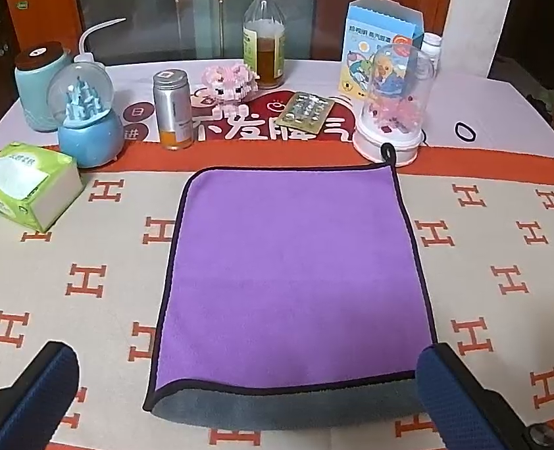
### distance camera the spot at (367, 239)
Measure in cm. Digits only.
48.5

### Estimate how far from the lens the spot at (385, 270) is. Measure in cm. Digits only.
45.7

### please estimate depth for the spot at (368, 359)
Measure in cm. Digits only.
38.4

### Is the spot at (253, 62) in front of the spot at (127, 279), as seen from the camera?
No

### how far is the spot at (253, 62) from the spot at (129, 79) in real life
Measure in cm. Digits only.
26.0

